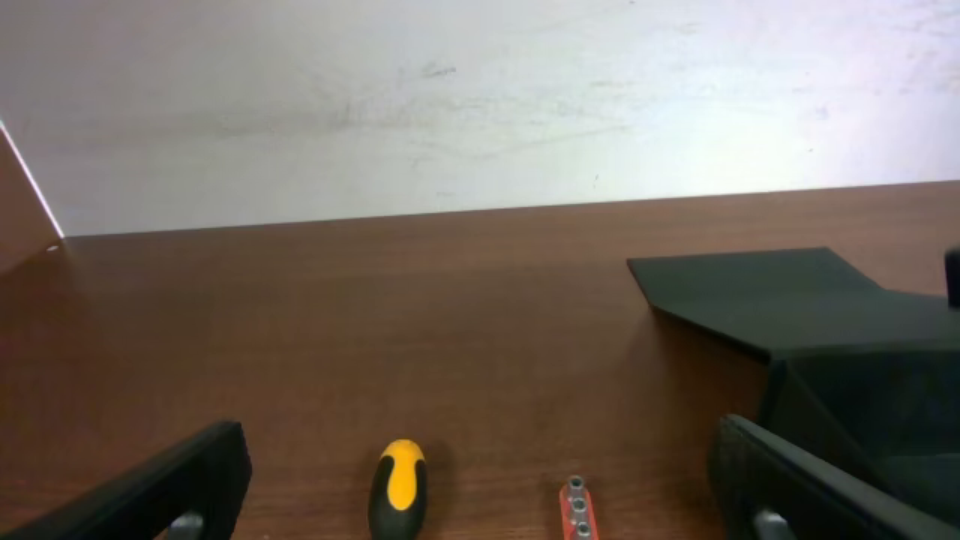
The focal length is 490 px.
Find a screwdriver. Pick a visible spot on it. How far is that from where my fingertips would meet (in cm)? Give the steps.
Where the fingertips would meet: pixel (476, 444), depth ≈ 9.5 cm
Screwdriver: pixel (398, 492), depth ≈ 24.5 cm
Ahead = object depth − fingertip depth = 24.5 − 9.5 = 15.0 cm
Right of the fingertips ≈ -4.1 cm
Down from the fingertips ≈ 7.8 cm
Straight-line distance = √(ahead² + right² + down²) = √(15.0² + (-4.1)² + 7.8²) = 17.4 cm
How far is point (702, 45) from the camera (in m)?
0.536
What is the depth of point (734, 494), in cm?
8.6
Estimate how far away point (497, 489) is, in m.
0.277
